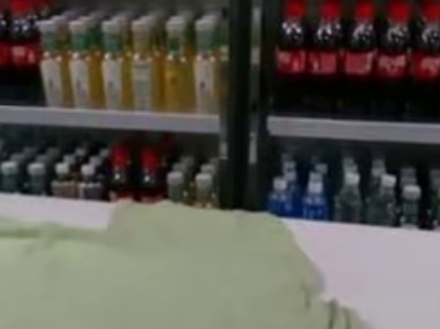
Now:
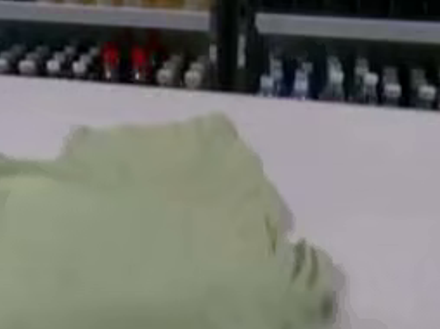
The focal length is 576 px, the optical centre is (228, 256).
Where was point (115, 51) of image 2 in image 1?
[125, 152]
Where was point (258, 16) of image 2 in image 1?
[270, 119]
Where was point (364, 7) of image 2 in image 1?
[379, 110]
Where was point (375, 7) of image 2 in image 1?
[390, 110]
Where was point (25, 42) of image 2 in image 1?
[36, 144]
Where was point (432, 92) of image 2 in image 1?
out of view
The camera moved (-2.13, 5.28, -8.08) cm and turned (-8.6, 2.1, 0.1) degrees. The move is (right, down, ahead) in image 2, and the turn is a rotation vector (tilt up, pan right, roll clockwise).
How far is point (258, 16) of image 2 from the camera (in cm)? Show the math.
Match in image 1: (270, 119)
Lens distortion: small
Corrected for the turn = (270, 119) rotated by (8.6, -2.1, -0.1) degrees = (250, 24)
Parallax in x = 250 - 258 = -8 px, too small to triangulate
Depth: about 127.6 cm
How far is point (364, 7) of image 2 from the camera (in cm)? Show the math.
Match in image 1: (379, 110)
Lens distortion: small
Corrected for the turn = (379, 110) rotated by (8.6, -2.1, -0.1) degrees = (363, 15)
Parallax in y = 15 - 7 = 8 px, too small to triangulate
Depth: about 129.4 cm
